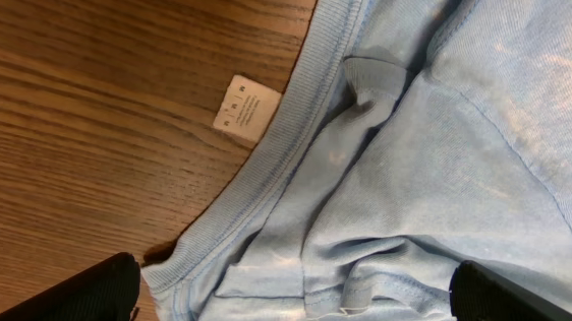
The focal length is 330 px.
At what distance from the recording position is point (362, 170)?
5.97 inches

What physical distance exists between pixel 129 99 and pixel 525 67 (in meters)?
0.167

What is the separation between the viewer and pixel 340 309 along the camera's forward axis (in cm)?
19.6

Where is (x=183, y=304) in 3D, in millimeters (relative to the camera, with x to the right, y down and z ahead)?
(-60, 85, 198)

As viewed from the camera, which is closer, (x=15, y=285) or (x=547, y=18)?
(x=547, y=18)

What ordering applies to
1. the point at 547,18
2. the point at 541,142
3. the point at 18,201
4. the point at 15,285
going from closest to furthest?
the point at 547,18, the point at 541,142, the point at 18,201, the point at 15,285

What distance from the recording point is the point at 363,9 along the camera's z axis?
127 millimetres

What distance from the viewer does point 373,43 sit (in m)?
0.133

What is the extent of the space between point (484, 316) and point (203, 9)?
0.446ft

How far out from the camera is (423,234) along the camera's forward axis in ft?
0.553

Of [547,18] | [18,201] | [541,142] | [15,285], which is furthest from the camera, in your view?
[15,285]

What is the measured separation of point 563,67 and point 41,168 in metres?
0.235

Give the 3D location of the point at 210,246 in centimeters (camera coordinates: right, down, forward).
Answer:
(-4.1, 4.6, 18.1)

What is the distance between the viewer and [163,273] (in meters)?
0.187

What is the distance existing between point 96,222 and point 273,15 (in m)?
0.139

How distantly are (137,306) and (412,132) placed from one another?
19.3cm

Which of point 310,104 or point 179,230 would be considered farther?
point 179,230

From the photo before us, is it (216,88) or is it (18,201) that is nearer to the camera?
(216,88)

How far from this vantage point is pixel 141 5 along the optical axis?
128mm

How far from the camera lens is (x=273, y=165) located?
16.0cm

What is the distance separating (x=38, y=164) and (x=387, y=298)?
0.197 meters

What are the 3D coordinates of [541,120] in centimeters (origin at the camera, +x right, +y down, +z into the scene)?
(11.3, -1.8, 14.0)

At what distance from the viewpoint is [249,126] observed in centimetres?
15.3
